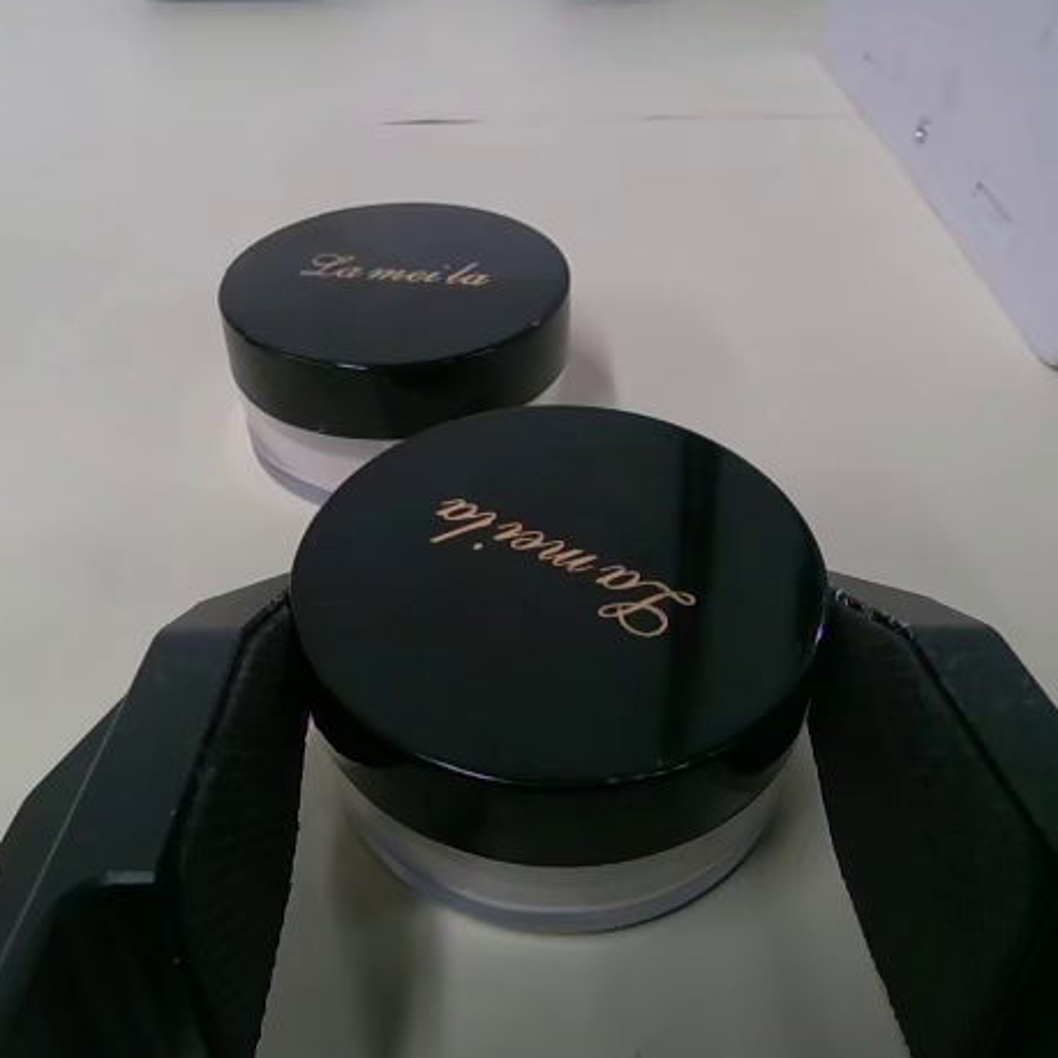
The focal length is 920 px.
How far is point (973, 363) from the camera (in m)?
0.166
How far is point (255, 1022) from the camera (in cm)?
7.3
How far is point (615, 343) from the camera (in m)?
0.173
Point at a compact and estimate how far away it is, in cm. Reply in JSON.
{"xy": [562, 606], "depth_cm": 8.3}
